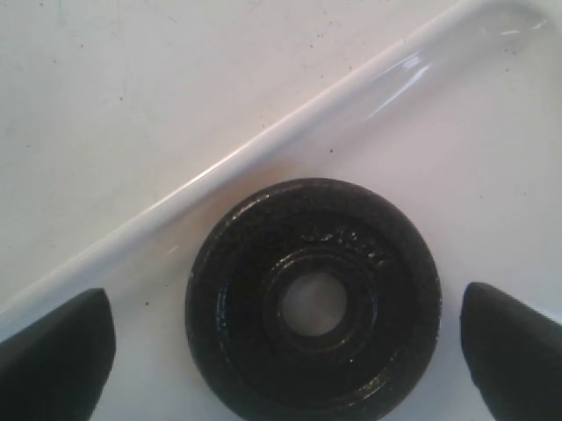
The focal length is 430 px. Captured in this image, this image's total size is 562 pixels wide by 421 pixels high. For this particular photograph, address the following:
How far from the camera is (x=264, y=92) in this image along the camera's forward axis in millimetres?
159

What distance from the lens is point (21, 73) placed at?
14.7cm

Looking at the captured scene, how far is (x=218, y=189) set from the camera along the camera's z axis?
15.5 cm

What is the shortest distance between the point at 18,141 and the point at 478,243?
0.171 meters

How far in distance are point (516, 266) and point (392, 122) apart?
7.7 centimetres

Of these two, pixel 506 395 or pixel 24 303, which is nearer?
pixel 506 395

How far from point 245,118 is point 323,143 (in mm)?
30

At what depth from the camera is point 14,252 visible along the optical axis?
0.148 m

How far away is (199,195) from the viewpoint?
0.154m

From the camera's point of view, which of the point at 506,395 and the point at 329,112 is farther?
the point at 329,112

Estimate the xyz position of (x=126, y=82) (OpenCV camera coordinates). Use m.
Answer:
(-0.053, -0.038, 0.152)

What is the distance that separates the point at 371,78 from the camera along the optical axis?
0.536 ft

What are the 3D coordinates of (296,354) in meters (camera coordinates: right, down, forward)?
(0.005, 0.054, 0.142)

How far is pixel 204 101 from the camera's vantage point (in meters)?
0.156

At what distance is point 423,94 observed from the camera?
165 mm

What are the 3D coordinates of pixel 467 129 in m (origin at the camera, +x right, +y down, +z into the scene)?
(0.072, -0.024, 0.168)

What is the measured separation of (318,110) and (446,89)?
0.168 ft

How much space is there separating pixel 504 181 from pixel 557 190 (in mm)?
25

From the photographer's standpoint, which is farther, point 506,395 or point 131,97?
point 131,97

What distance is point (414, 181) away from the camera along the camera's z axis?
165mm

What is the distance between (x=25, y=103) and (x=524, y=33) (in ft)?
0.619
